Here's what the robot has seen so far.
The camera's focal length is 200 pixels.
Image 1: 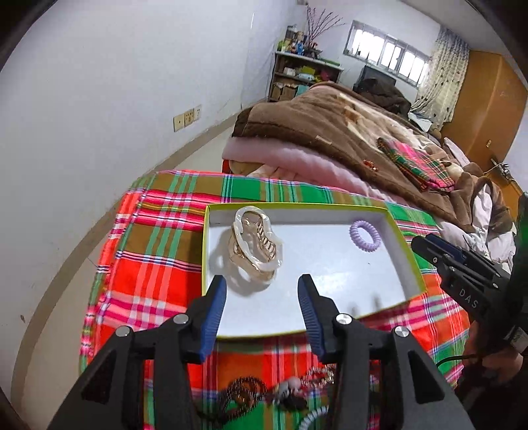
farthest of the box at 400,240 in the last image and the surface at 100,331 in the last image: The box at 400,240 in the last image
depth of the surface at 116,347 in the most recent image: 2.1 inches
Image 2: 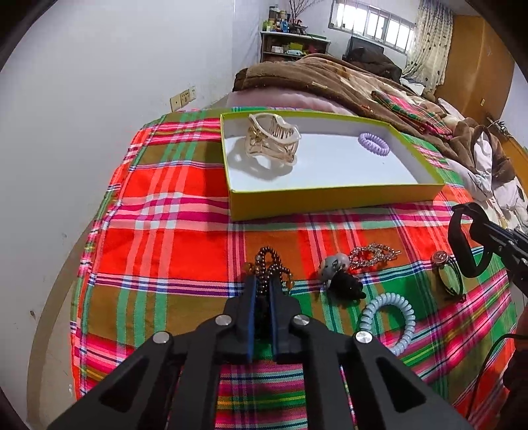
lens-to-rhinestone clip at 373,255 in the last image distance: 6.1 inches
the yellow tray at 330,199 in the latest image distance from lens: 6.6 inches
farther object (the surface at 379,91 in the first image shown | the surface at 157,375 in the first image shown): The surface at 379,91 in the first image shown
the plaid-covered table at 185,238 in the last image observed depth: 6.0 inches
